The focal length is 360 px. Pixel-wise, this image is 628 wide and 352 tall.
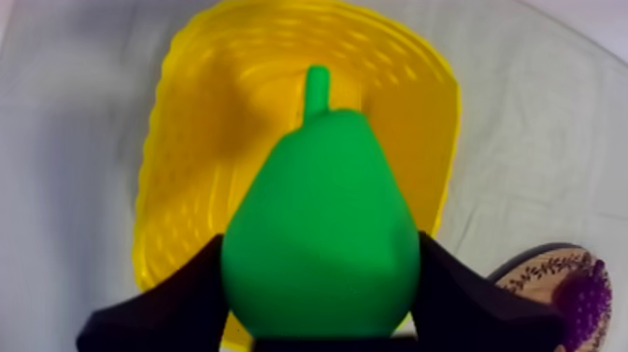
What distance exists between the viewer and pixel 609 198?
368 mm

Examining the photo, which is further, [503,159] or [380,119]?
[503,159]

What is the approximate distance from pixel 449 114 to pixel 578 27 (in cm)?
29.8

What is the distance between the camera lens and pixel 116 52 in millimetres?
286

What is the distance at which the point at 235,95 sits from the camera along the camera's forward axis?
0.296 metres

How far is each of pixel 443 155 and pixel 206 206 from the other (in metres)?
0.194

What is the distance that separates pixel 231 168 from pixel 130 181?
3.84 inches

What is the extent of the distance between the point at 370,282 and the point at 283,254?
0.088 feet

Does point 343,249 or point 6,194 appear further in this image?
point 6,194

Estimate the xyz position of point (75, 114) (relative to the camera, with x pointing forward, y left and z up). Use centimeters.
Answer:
(28.9, 22.9, 6.1)

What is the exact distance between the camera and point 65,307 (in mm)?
307

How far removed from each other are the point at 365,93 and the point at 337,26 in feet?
0.294

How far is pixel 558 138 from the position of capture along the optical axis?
348 millimetres

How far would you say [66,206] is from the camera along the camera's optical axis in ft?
0.974

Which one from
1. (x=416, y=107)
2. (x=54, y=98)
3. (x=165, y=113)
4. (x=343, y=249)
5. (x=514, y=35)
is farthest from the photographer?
(x=514, y=35)

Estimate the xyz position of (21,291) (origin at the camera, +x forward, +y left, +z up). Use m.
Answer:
(0.297, 0.332, -0.129)

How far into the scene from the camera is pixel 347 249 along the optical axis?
10.3 cm

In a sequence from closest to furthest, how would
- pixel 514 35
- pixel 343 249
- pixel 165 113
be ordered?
pixel 343 249 < pixel 165 113 < pixel 514 35

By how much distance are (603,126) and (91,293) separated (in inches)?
25.07

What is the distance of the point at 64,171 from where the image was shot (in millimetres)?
293

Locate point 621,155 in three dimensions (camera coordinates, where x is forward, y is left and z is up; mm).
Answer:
(365, -428, 32)

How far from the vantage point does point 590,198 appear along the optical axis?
363 millimetres

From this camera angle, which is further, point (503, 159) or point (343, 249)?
point (503, 159)
